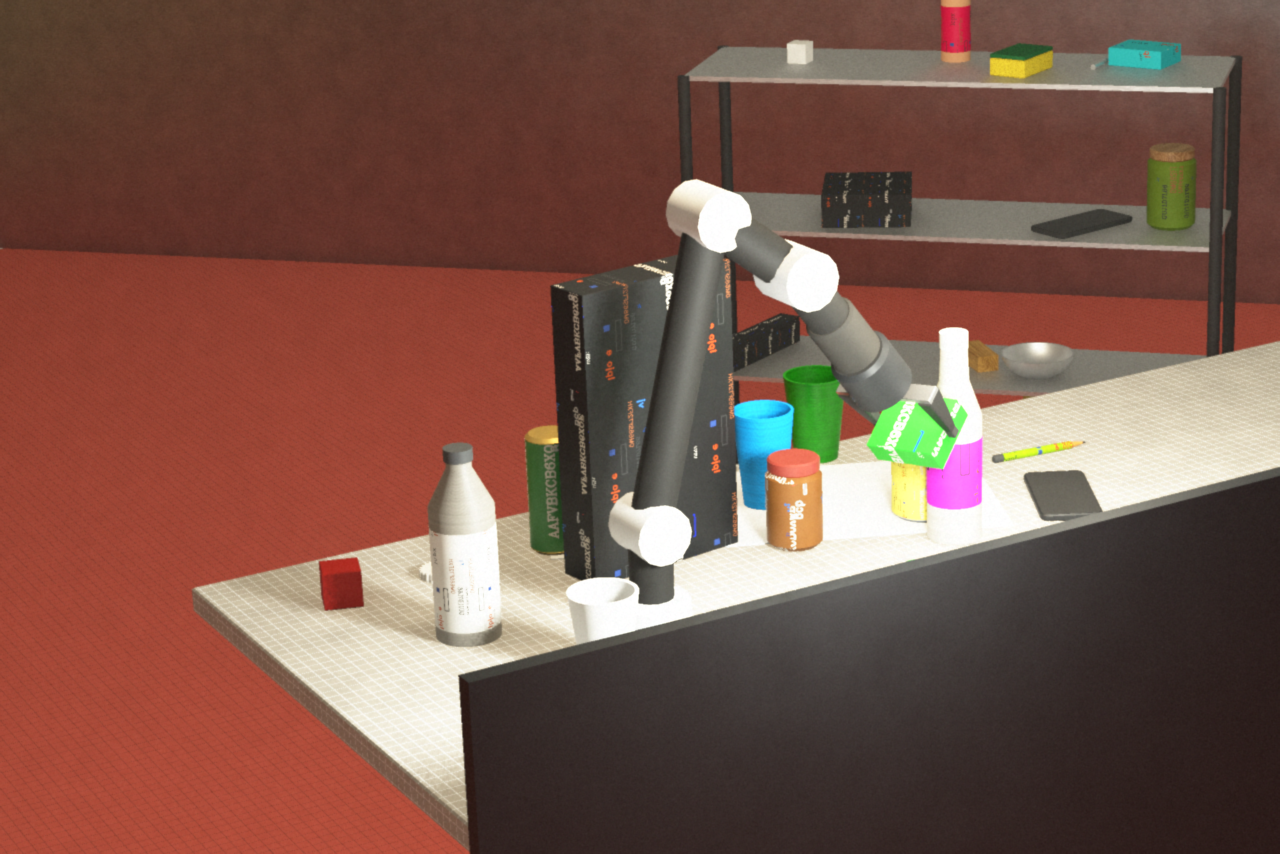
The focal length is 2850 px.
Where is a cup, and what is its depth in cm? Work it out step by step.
Position in the image: (758, 442)
Endpoints: (764, 400), (764, 509)
Span in pixels = 509 − 400 = 109 px
Physical span ≈ 12.5 cm
Distance = focal length × physical span / span in pixels = 2850 × 12.5 / 109 = 326.8 cm
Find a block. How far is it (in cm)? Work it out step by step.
Position in the image: (341, 584)
Endpoints: (339, 559), (343, 608)
Span in pixels = √((343 − 339)² + (608 − 559)²) = 49 px
Physical span ≈ 5.1 cm
Distance = focal length × physical span / span in pixels = 2850 × 5.1 / 49 = 296.6 cm
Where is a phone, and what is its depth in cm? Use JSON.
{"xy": [1061, 494], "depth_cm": 319.8}
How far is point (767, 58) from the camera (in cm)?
447.3
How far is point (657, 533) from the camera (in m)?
2.829
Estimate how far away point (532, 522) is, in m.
3.095
